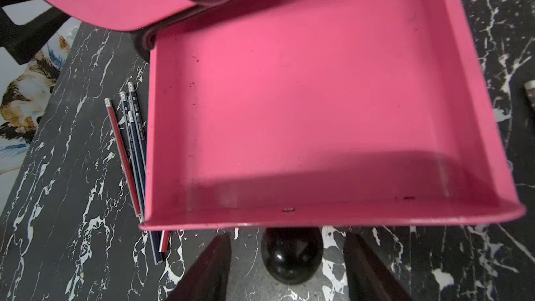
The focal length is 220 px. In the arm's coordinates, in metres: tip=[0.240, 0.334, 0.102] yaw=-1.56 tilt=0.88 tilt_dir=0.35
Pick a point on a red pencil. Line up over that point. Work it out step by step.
Red pencil: pixel (107, 100)
Spot straight below the gripper: (297, 242)
Offset right in the image ≈ -0.326 m
Offset up in the image ≈ 0.152 m
Image right, in the arm's axes = (cos(yaw), sin(yaw)) = (cos(-1.56), sin(-1.56)) = (0.011, -1.000)
Image up, in the arm's axes = (-sin(yaw), cos(yaw)) = (1.000, 0.011)
Move = offset right × image right + offset up × image up = -0.326 × (0.011, -1.000) + 0.152 × (1.000, 0.011) = (0.148, 0.328) m
Target = tip + move = (0.240, 0.334) + (0.148, 0.328) = (0.388, 0.662) m
Distance to move = √(0.148² + 0.328²) = 0.360 m
Already lined up (within 0.02 m)? 0.360 ≥ 0.02, so no
